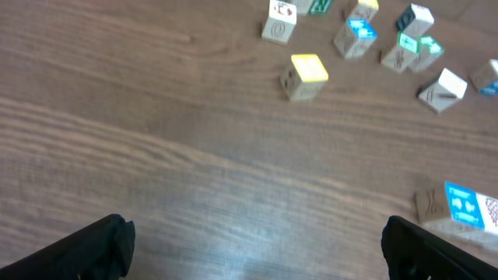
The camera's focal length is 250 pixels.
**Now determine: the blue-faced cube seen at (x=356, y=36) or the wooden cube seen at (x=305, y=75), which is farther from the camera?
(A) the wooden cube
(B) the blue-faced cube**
(B) the blue-faced cube

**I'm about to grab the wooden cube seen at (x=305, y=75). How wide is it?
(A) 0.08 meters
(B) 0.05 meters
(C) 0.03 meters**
(B) 0.05 meters

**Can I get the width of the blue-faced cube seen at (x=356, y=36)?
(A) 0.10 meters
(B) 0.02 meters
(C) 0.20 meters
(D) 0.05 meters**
(D) 0.05 meters

